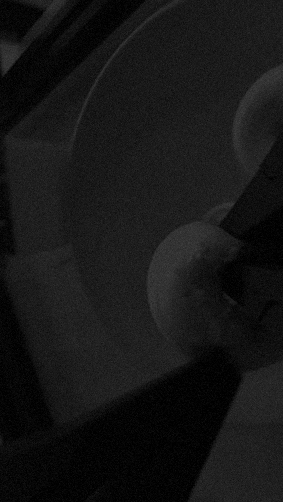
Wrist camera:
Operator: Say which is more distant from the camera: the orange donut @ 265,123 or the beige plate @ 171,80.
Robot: the beige plate
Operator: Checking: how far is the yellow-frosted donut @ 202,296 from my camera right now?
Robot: 90 millimeters
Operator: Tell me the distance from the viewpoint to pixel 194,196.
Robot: 210 millimeters
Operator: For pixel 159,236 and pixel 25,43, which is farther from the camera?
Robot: pixel 25,43
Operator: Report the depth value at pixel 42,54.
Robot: 257 millimeters
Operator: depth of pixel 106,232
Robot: 237 millimeters
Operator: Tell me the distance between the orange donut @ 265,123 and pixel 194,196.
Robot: 59 millimeters
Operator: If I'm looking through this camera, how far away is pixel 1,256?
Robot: 215 millimeters
